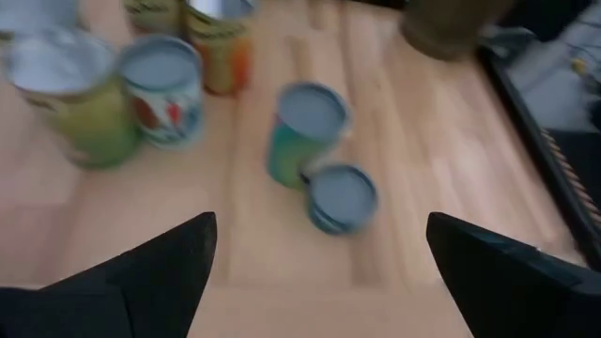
Q1. If the arm is centered on the grey lid located at column 343, row 192 and needs to be centered on the orange can located at column 218, row 18, does it move left or right in the camera view?
A1. Left.

Q2. After rotating the frame by 180°, which direction from the teal can located at column 312, row 114, left or right, would you look to find the orange can located at column 218, row 18?
A2. Right.

Q3. If you cropped rows off the top of the photo one at a time, which of the orange can located at column 218, row 18 or the teal can located at column 312, row 114 would disappear first?
A3. The orange can.

Q4. If the photo were flipped upside down, which of the teal can located at column 312, row 114 or the orange can located at column 218, row 18 would end up nearer the top edge?
A4. The teal can.

